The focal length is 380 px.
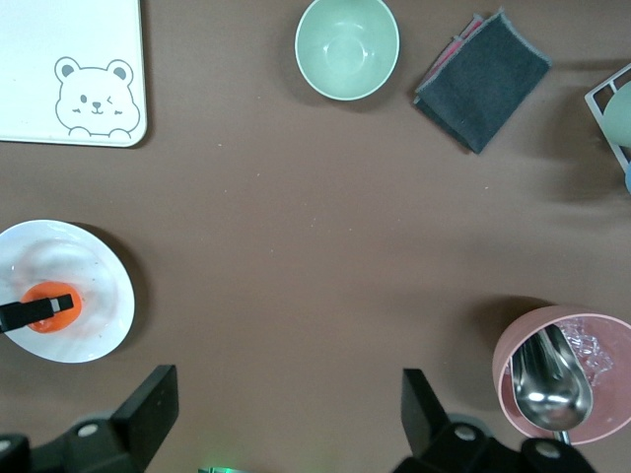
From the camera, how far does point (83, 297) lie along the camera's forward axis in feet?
1.918

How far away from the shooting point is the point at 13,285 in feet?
1.881

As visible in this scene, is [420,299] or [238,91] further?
[420,299]

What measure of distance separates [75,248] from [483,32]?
631mm

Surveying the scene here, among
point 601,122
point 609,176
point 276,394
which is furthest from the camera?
point 276,394

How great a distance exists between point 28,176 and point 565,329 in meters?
0.813

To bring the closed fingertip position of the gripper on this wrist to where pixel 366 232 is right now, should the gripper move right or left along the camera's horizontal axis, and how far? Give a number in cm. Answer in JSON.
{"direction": "right", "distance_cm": 8.0}

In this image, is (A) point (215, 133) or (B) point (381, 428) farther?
(B) point (381, 428)

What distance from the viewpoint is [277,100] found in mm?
508

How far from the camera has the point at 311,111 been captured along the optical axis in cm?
51.0

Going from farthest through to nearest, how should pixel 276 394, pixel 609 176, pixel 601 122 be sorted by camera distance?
pixel 276 394 > pixel 609 176 > pixel 601 122

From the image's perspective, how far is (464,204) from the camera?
0.535 m

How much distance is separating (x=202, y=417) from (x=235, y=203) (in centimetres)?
37.3

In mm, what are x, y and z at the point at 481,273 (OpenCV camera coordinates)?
(241, 52, 560)

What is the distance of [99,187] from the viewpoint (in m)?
0.546

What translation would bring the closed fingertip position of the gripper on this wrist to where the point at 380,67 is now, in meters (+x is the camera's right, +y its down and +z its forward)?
(0.087, -0.269, 0.302)

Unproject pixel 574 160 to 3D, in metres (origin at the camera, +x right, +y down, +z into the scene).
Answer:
(0.349, -0.106, 0.514)

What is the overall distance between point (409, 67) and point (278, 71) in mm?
171

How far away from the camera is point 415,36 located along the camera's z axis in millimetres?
483

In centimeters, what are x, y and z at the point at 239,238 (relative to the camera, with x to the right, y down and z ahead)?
(-11.5, 0.1, 55.9)

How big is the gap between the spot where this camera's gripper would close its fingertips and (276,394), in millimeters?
504

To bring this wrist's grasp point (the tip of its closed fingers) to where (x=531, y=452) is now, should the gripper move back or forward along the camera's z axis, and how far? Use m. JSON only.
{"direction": "back", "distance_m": 0.068}

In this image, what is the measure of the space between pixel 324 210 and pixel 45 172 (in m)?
0.405

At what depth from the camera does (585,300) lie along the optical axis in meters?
0.564

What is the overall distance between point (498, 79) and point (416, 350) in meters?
0.401

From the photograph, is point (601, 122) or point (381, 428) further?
point (381, 428)

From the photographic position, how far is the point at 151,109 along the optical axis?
51.6cm
